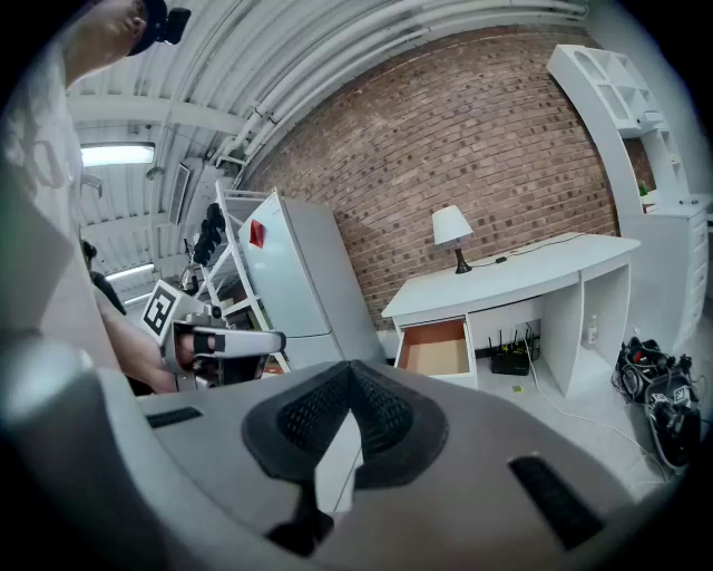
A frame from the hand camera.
Prompt: Between the spot at pixel 380,271 and the drawer @ 437,351, what's the distance? [inches]
Response: 30.4 in

Prompt: Say the depth of the drawer @ 437,351. [inches]
Response: 27.7 in

Prompt: Could you check which is nearer to the camera, the spot at pixel 347,289 or the spot at pixel 370,425?
Response: the spot at pixel 370,425

Prompt: The spot at pixel 380,271 and the spot at pixel 461,267: which of them is farther from the lens?
Response: the spot at pixel 380,271

